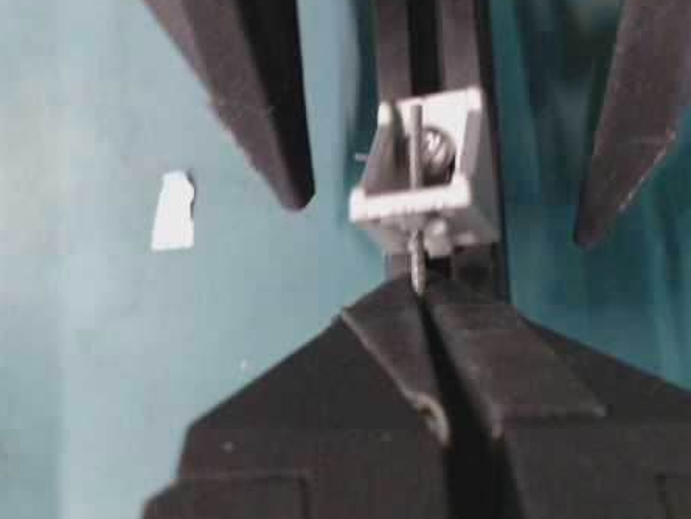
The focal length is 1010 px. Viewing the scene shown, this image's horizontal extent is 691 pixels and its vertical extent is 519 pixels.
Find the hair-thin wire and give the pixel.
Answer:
[416,261]

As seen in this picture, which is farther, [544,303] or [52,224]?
[52,224]

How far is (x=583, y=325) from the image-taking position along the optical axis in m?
0.21

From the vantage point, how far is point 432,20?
0.20m

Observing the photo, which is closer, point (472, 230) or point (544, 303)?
point (472, 230)

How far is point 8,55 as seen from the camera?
0.25 metres

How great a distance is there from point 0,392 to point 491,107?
128 mm

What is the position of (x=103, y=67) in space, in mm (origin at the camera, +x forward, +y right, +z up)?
(242, -58, 46)

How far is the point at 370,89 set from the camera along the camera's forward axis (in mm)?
225

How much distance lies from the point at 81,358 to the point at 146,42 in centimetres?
7.6

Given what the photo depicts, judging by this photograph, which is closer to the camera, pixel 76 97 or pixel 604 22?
pixel 604 22

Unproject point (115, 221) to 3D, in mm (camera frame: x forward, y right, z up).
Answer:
(233, -53, 9)

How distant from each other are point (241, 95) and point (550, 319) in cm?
8.8

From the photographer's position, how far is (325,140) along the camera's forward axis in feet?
0.74

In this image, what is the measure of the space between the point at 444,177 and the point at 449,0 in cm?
3.8

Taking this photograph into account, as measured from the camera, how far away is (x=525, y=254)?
0.21m

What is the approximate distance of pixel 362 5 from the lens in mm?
229

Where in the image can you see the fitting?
[423, 182]

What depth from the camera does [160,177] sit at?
0.763 ft
